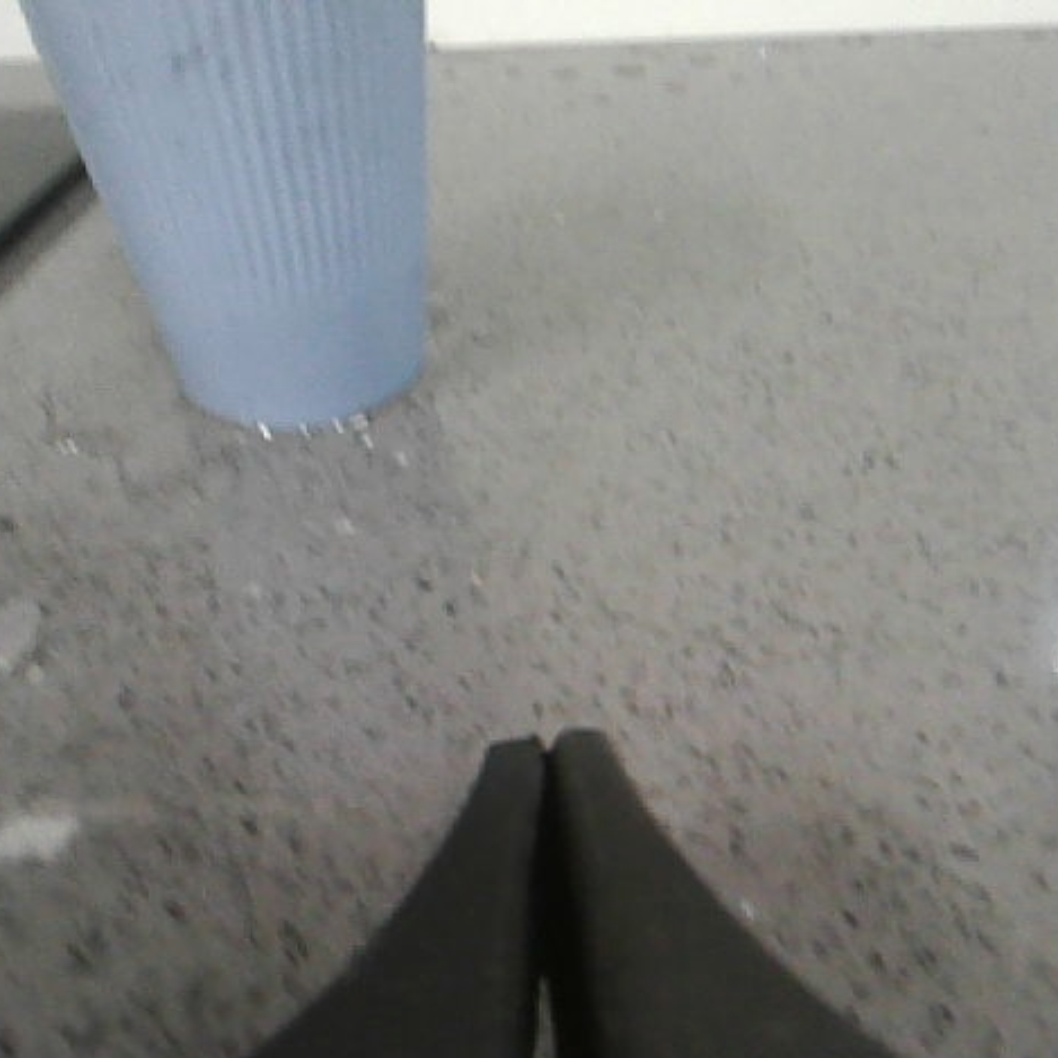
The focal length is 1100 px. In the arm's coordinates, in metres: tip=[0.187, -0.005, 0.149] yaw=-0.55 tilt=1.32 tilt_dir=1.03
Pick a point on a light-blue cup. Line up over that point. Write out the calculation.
Light-blue cup: at (253, 129)
Where the gripper would land: (580, 1002)
Gap right in the image ≈ -0.048 m
Gap up in the image ≈ 0.126 m
Image right, in the arm's axes = (cos(yaw), sin(yaw)) = (cos(-0.55), sin(-0.55)) = (0.853, -0.523)
Image up, in the arm's axes = (-sin(yaw), cos(yaw)) = (0.523, 0.853)
Move = gap right × image right + gap up × image up = -0.048 × (0.853, -0.523) + 0.126 × (0.523, 0.853) = (0.025, 0.133) m
New position = tip + move = (0.187, -0.005) + (0.025, 0.133) = (0.212, 0.128) m
Length of the move = √(0.025² + 0.133²) = 0.135 m
Lined up already (within 0.02 m)? 0.135 ≥ 0.02, so no
